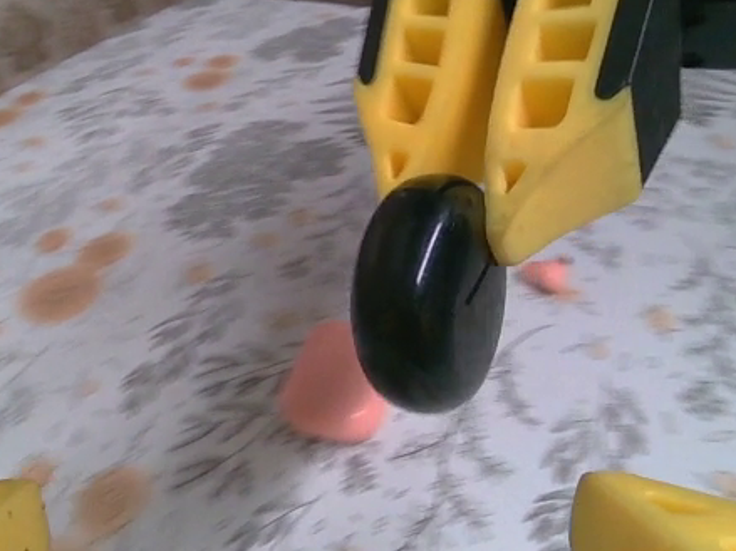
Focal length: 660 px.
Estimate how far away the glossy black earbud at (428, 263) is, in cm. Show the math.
Actual size ~ 4.6 cm
Endpoints: (428, 176), (428, 411)
Size in pixels = 411 - 176 = 235 px
Distance = focal length * actual size / size in pixels = 660 * 4.6 / 235 = 12.9 cm
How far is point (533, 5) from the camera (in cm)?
13.0
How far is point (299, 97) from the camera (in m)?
0.53
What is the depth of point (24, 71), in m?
0.66
